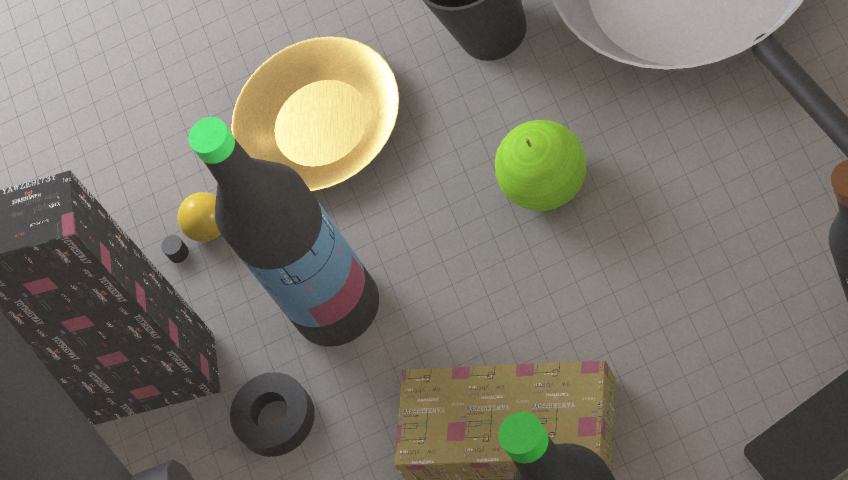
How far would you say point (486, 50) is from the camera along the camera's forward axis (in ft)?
6.965

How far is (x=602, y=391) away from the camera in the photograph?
193.2 cm

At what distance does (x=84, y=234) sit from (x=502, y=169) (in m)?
0.370

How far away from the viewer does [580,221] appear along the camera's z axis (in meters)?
2.048

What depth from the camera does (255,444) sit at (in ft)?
6.630

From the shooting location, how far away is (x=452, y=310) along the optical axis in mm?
2046

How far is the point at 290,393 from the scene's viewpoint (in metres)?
2.033

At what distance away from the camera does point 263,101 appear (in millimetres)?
2178

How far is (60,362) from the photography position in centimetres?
198.8

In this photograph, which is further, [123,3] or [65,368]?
[123,3]

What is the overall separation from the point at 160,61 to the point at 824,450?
72.4 cm

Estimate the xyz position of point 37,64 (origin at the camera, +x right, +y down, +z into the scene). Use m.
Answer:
(-0.355, -0.161, 2.284)

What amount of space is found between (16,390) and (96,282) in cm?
35.7

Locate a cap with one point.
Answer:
(175, 248)

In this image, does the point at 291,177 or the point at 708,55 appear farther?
the point at 708,55

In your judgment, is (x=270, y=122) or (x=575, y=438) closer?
(x=575, y=438)

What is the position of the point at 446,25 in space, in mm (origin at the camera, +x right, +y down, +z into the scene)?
(19, -181, 2093)

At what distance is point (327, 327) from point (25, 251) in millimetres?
301
